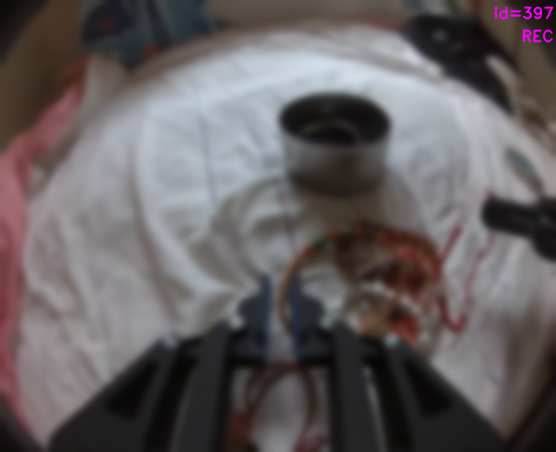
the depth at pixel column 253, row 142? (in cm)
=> 20.6
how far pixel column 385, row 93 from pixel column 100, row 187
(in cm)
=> 39.9
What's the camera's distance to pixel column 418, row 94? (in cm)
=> 25.1
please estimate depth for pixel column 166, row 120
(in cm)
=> 24.6
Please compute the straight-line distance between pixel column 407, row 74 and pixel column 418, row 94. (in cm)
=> 23.3
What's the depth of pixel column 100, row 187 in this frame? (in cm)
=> 17.4
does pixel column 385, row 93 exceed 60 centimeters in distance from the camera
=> no
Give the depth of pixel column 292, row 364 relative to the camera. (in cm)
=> 9.8
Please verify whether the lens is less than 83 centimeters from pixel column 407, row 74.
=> yes
